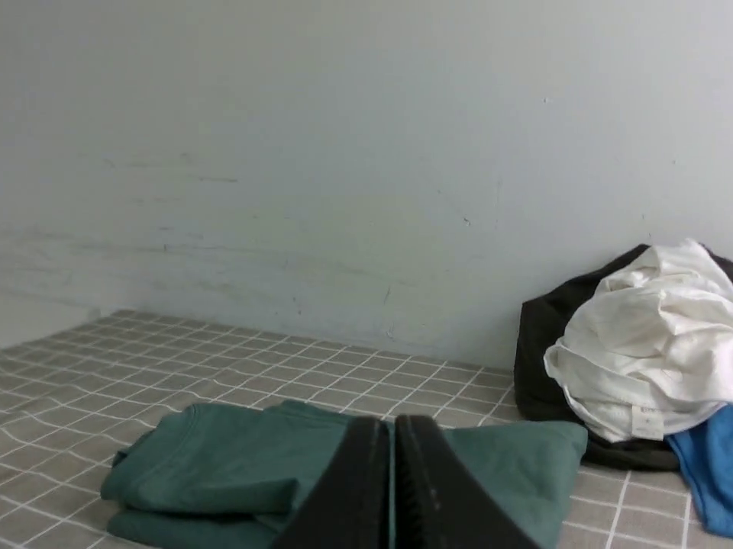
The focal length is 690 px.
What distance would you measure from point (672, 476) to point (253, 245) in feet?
2.074

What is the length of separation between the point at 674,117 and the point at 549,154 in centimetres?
13.0

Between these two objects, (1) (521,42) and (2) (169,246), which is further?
(2) (169,246)

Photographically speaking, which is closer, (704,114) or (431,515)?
(431,515)

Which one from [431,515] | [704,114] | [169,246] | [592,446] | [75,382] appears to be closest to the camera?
[431,515]

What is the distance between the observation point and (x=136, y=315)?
1.112 meters

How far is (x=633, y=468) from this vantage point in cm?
59.3

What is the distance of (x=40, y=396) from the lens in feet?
2.596

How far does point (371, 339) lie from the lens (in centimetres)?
93.9

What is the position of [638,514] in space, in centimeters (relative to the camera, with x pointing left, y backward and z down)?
(-20.8, -52.6, 18.3)

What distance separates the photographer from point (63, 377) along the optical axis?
84.6 cm

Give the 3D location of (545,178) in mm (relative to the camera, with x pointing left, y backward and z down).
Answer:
(-201, -780, -109)

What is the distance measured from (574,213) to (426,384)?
0.257m

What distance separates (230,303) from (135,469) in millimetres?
529

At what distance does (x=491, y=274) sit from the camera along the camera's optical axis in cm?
83.8

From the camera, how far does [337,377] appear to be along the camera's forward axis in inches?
32.76

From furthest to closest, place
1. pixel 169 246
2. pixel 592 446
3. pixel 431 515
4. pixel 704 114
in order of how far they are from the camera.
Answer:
pixel 169 246 > pixel 704 114 > pixel 592 446 > pixel 431 515

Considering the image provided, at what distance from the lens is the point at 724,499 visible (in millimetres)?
532

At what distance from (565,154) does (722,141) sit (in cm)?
15.3

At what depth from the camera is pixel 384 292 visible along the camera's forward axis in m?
0.916

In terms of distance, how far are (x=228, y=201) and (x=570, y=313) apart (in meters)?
0.514

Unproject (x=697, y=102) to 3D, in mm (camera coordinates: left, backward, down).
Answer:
(-326, -685, -169)

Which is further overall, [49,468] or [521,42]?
[521,42]
